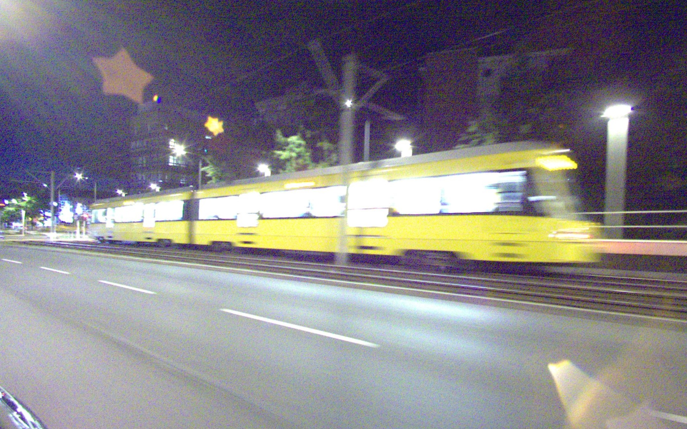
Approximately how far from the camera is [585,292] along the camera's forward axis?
8.29 m

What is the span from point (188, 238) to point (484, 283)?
17.8 meters

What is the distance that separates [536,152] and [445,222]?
3112 mm

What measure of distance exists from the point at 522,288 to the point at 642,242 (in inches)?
186

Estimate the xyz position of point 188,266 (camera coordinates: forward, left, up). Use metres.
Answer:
(13.67, 5.39, -1.77)

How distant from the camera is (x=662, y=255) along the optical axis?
11321 mm

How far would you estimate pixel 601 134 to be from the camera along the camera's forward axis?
142ft

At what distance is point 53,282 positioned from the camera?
420 inches

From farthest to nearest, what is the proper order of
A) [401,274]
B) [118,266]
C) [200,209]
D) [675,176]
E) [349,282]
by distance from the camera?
[675,176] > [200,209] > [118,266] > [401,274] > [349,282]

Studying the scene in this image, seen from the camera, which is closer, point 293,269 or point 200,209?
point 293,269

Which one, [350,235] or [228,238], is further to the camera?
[228,238]

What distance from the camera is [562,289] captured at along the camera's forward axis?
8597 millimetres

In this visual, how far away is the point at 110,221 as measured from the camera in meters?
31.0

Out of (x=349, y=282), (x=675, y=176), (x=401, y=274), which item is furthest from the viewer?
(x=675, y=176)

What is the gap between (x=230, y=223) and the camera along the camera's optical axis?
1967 centimetres

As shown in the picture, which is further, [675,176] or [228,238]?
[675,176]

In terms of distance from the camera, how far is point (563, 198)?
478 inches

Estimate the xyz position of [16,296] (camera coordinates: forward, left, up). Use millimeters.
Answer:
(8542, 7188, -1748)

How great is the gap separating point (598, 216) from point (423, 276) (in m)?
4.94

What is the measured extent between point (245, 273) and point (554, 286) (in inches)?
330

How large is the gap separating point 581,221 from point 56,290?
42.4 ft

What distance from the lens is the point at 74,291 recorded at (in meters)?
9.04

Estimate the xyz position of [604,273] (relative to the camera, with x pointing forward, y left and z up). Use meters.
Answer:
(12.22, -8.01, -1.77)
